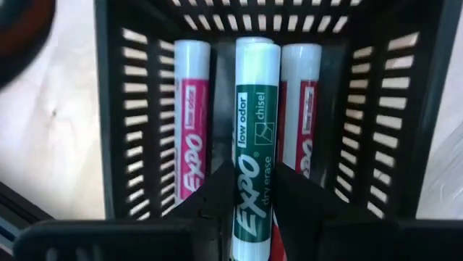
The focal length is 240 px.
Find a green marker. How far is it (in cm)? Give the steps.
Position in the image: (257, 54)
Opposite edges: (234, 151), (274, 152)
Size in pixels = √((274 − 234)² + (152 − 151)²) = 40 px
Real size ≈ 1.6 cm
Depth = focal length × real size / size in pixels = 240 × 1.6 / 40 = 9.6 cm
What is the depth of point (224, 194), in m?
0.073
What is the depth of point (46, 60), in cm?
14.9
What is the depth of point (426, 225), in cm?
3.6
